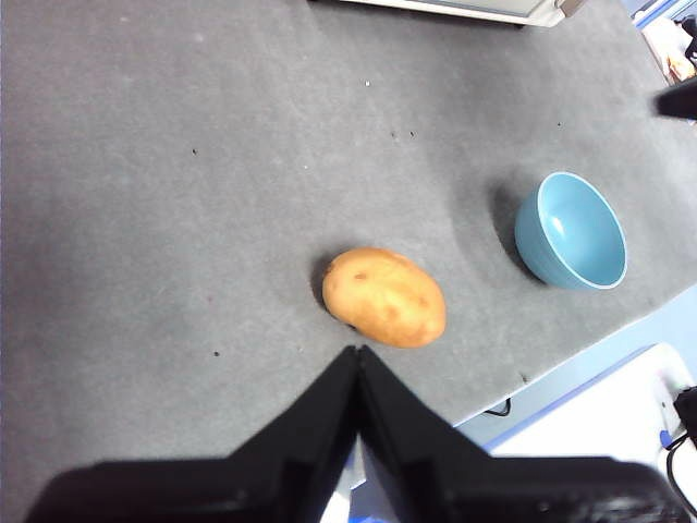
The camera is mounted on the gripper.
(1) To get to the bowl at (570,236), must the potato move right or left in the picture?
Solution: Right
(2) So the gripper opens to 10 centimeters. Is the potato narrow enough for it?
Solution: Yep
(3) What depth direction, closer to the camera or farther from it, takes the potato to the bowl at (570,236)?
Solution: Farther
